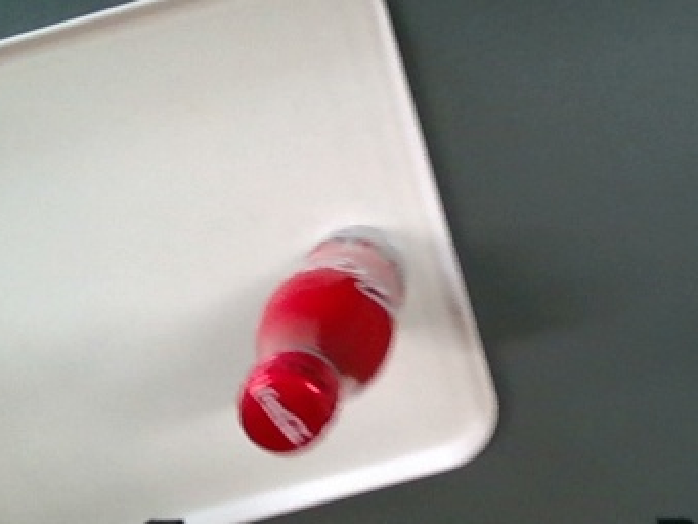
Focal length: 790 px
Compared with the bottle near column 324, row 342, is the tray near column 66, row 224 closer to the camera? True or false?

false

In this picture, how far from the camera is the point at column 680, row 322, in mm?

~394 millimetres

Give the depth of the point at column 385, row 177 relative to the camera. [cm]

~39.5 centimetres

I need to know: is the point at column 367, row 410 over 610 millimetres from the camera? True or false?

false

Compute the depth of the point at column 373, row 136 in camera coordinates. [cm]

~39.2 centimetres

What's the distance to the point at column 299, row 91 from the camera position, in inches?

~15.4 inches

